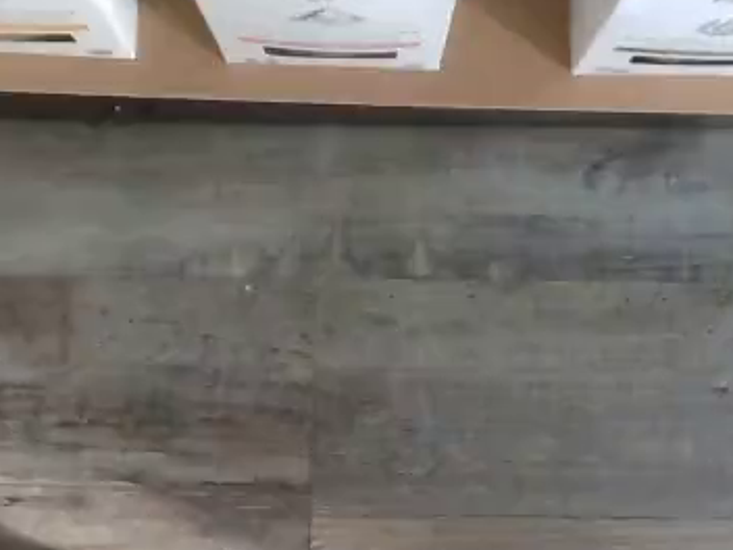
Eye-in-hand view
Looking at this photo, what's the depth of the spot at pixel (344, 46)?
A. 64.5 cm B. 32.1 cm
A

